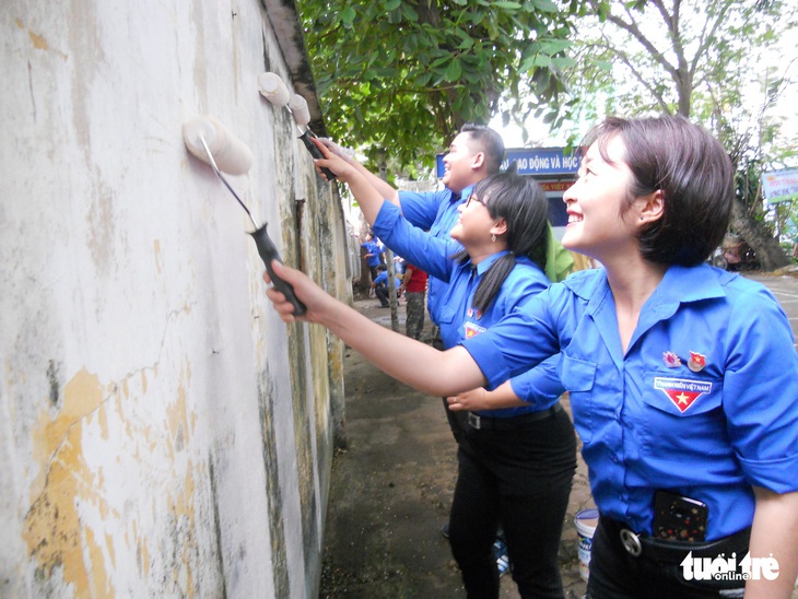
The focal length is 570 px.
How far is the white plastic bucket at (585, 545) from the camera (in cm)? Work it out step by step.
Edge pixels: (594, 508), (582, 580)
Actual size ≈ 32.2 cm
Apparent size = √((594 - 582)² + (580 - 508)²) = 73 px
Depth = focal length × actual size / apparent size = 570 × 32.2 / 73 = 251.4 cm
